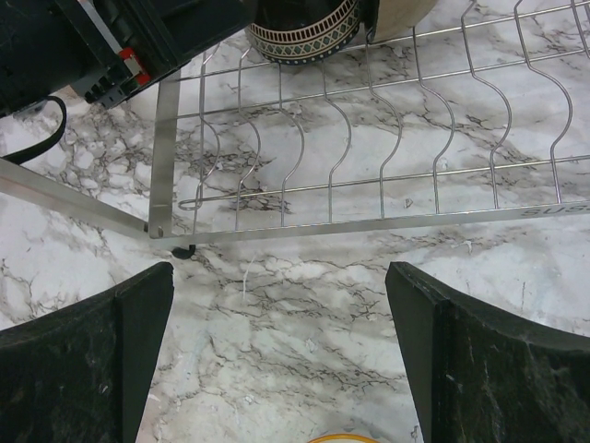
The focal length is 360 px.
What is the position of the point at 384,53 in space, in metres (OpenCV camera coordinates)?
(0.085, -0.163, 0.348)

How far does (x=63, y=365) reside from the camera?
76mm

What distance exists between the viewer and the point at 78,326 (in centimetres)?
8.4

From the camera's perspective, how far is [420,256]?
296 mm

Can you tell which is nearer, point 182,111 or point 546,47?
point 546,47

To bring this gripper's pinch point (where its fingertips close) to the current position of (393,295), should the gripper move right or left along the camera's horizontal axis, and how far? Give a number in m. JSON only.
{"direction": "right", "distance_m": 0.044}

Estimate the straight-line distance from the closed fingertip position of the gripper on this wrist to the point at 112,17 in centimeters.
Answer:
16.1

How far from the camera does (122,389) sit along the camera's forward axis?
0.102m

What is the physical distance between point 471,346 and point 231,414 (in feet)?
0.909

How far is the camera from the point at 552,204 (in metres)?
0.272

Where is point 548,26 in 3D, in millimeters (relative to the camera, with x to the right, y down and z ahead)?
(221, -172, 315)

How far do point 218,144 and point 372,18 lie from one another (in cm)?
18.4

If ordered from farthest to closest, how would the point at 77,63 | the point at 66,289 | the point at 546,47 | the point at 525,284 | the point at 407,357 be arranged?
1. the point at 66,289
2. the point at 546,47
3. the point at 525,284
4. the point at 77,63
5. the point at 407,357

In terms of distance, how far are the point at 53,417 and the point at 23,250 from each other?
0.419 metres

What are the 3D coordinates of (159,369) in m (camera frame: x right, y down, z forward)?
(-0.125, 0.134, 0.329)

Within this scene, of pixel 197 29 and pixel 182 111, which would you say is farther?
pixel 182 111

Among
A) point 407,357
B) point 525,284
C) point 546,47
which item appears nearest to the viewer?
point 407,357

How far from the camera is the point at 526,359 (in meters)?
0.062

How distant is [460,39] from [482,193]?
0.493 ft

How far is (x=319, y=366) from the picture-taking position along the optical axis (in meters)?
0.295

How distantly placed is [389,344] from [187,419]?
18.5 centimetres

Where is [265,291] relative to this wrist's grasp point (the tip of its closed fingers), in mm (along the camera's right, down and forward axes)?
(-21, 42, 173)

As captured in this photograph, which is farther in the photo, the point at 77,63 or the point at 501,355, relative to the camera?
the point at 77,63

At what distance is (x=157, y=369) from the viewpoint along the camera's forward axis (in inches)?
12.99

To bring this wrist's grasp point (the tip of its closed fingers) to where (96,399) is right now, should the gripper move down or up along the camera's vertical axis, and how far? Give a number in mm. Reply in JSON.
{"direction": "down", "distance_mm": 25}

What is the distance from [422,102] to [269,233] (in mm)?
181

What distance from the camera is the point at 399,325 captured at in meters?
0.132
